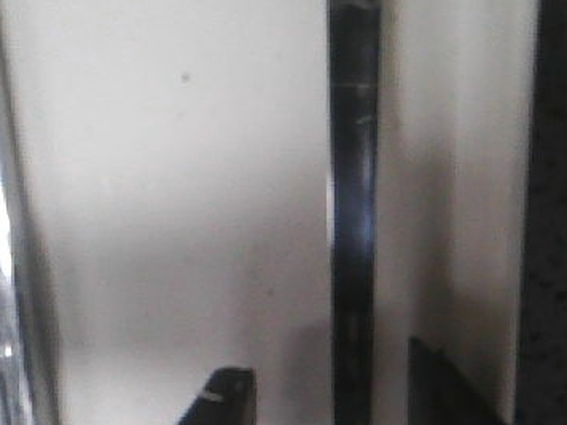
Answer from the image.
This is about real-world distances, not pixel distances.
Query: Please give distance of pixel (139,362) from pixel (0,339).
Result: 0.9 in
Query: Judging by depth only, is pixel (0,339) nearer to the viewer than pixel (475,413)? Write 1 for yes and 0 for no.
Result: 0
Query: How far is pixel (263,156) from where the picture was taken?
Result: 4.8 in
